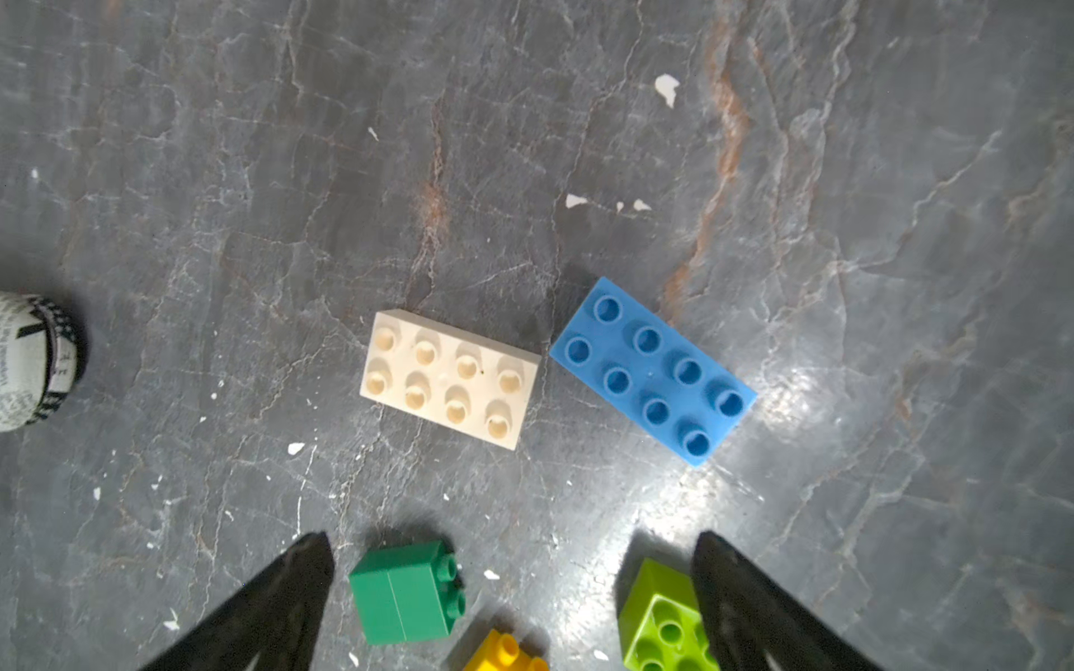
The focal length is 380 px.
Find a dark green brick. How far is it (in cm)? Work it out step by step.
Location: (406, 594)
Opposite edges: (355, 602), (463, 585)
Size in the image = √((463 − 355)² + (602 − 585)²) = 109 px
Physical size ≈ 4.6 cm
Distance = focal length × physical size ÷ size in the image = 380 × 4.6 ÷ 109 = 16.0 cm
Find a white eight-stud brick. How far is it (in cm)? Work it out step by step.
Location: (451, 378)
Opposite edges: (368, 350), (528, 403)
Size in the image = √((528 − 368)² + (403 − 350)²) = 169 px
Physical size ≈ 6.3 cm
Distance = focal length × physical size ÷ size in the image = 380 × 6.3 ÷ 169 = 14.2 cm
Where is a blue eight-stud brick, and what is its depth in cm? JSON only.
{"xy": [650, 370], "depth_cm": 12.7}
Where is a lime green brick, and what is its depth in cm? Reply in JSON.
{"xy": [655, 616], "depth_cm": 13.7}
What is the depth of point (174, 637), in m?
0.200
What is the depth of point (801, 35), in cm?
12.6
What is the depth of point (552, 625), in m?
0.165
